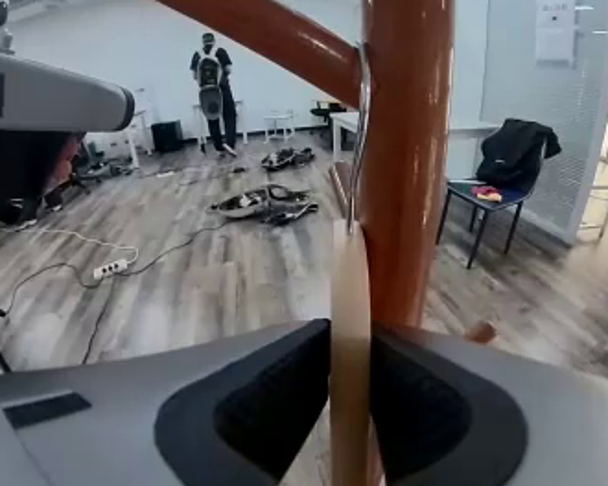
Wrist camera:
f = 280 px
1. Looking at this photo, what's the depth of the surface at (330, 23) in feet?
13.2 ft.
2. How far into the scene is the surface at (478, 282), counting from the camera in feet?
4.6 ft.
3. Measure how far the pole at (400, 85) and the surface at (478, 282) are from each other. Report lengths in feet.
5.4 ft.
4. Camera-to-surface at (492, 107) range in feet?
6.1 ft.
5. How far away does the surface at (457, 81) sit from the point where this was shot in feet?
7.0 ft.
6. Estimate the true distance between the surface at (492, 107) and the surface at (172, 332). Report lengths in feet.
9.2 ft.
